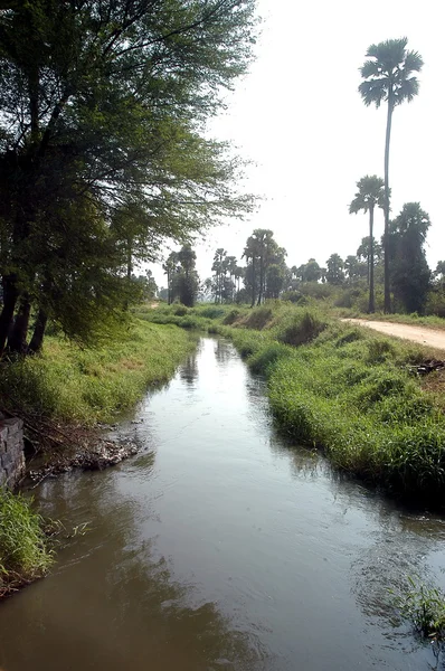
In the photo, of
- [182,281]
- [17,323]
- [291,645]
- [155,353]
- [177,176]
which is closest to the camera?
[291,645]

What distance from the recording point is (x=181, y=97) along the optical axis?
950cm

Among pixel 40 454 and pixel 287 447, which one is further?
pixel 287 447

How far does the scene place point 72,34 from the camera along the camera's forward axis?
7660mm

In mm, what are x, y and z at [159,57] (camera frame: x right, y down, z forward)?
(-1345, -5917, 9406)

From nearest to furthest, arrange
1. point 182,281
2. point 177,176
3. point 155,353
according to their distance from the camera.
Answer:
point 177,176
point 155,353
point 182,281

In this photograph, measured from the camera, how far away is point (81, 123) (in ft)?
26.1

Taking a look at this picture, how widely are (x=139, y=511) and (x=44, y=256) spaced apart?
4803 mm

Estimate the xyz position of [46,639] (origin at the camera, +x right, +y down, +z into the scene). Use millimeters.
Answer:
(-1691, 2915, 4242)

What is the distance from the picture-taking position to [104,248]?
29.5 feet

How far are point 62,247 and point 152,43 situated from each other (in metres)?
4.87

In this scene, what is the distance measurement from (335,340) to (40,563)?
1585 centimetres

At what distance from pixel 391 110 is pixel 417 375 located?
89.6 feet

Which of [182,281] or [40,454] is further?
[182,281]

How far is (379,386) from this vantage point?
36.1 ft

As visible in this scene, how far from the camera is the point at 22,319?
1162 cm

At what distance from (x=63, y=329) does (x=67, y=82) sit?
15.2ft

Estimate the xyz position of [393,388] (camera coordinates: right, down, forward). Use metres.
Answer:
(4.08, 1.27, 10.56)

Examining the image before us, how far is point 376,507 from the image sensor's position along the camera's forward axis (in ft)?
23.9

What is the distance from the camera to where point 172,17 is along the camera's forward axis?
367 inches

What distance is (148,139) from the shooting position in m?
8.45

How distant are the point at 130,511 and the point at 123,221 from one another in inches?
241

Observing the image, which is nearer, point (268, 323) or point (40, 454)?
point (40, 454)
